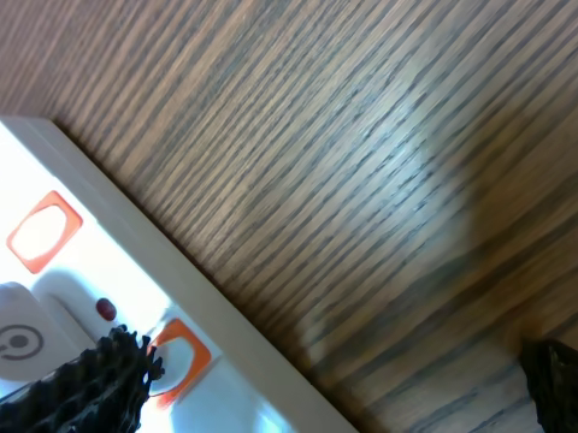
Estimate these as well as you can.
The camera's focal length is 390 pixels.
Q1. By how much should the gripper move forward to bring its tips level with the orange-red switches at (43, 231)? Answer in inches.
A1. About 1.1 inches.

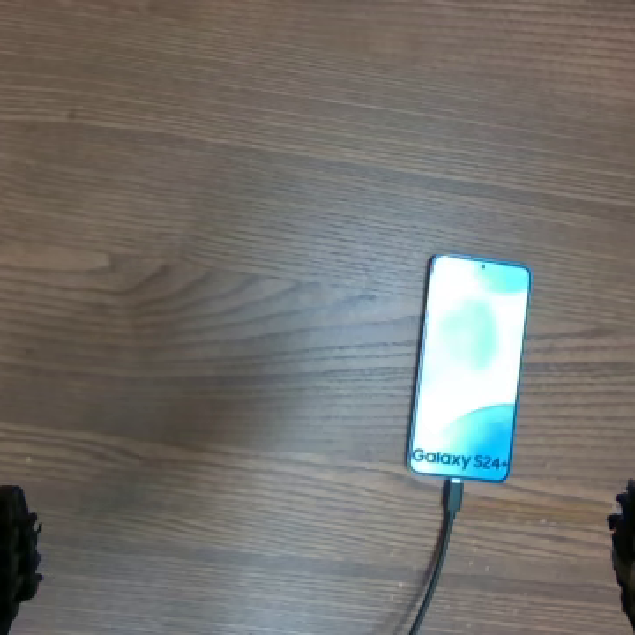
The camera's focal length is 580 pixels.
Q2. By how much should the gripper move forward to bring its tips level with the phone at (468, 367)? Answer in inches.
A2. About 11.1 inches.

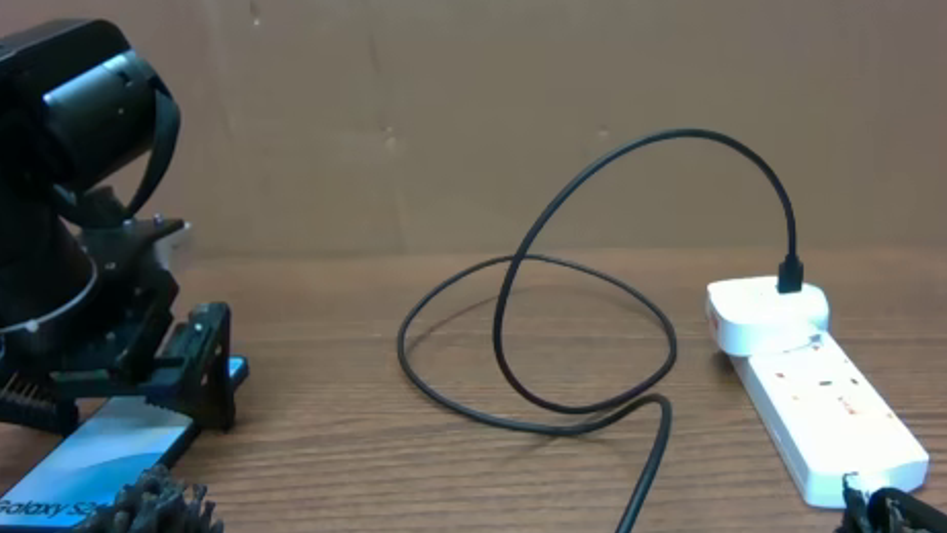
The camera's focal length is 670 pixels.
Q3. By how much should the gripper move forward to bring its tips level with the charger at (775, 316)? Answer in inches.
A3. About 11.2 inches.

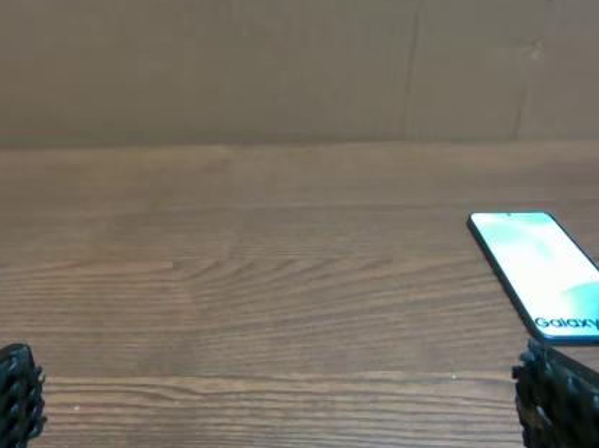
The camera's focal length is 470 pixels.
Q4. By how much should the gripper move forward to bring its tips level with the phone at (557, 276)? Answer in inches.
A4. About 9.0 inches.

